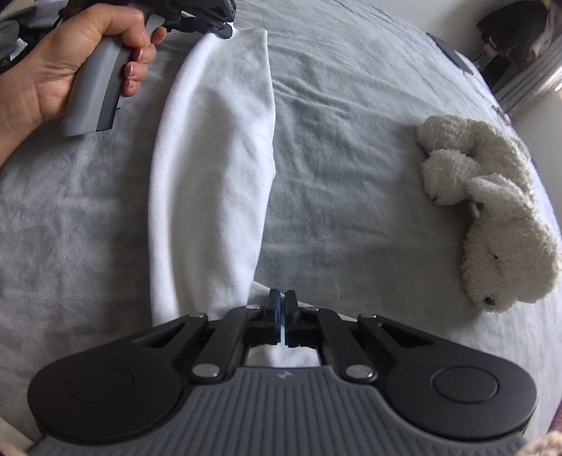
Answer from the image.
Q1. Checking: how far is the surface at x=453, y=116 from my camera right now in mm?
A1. The depth is 283 mm.

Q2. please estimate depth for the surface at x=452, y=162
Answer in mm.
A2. The depth is 235 mm.

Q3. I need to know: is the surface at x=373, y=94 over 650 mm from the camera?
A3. no

